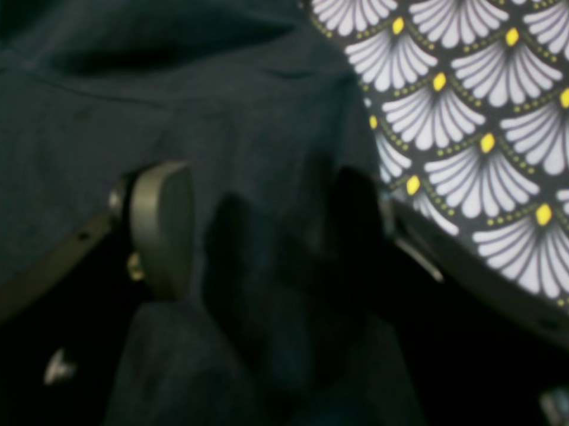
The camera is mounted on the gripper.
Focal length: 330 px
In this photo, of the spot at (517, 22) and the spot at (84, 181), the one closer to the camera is the spot at (517, 22).
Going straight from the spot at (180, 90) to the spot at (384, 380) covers 142 millimetres.
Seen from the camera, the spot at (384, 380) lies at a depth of 104 millimetres.
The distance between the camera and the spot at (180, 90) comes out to 147 millimetres.
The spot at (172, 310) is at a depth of 125 millimetres.
